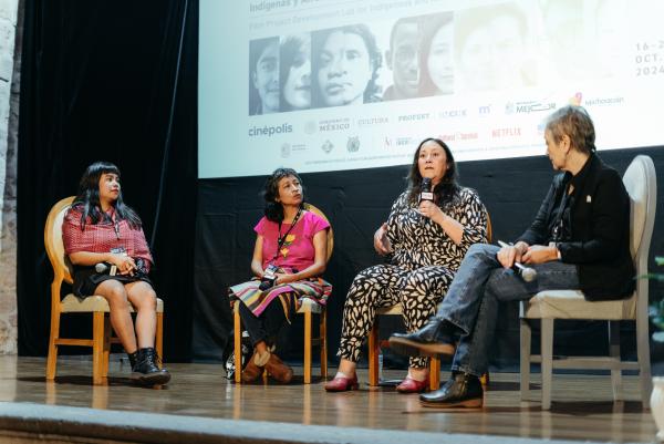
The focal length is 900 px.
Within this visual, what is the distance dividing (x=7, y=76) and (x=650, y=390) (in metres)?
4.31

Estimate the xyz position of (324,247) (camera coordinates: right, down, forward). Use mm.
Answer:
(-34, 120, 4234)

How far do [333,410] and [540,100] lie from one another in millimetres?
2192

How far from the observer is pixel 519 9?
434 cm

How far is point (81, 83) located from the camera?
5543 millimetres

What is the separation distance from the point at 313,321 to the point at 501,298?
230 cm

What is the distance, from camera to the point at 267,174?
5078mm

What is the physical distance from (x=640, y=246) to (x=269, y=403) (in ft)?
4.25

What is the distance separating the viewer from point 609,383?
12.6ft

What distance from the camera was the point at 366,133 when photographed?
476 centimetres

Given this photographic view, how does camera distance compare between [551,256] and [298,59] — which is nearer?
[551,256]

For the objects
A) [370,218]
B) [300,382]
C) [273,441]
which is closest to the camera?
[273,441]

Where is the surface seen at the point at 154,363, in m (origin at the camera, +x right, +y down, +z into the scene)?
(-0.72, 0.57, 3.63)

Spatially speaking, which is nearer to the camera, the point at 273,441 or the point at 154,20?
the point at 273,441

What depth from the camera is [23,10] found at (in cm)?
565

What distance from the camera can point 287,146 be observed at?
500cm

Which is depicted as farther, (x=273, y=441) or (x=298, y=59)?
(x=298, y=59)

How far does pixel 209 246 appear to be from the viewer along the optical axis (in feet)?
17.6

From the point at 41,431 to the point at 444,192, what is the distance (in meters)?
1.89

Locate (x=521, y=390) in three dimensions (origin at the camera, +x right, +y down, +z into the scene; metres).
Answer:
(0.63, 0.56, 2.99)

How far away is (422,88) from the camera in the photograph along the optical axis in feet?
15.1

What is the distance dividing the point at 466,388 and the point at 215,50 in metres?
3.16

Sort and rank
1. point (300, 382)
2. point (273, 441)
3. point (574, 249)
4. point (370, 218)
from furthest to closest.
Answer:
point (370, 218) → point (300, 382) → point (574, 249) → point (273, 441)
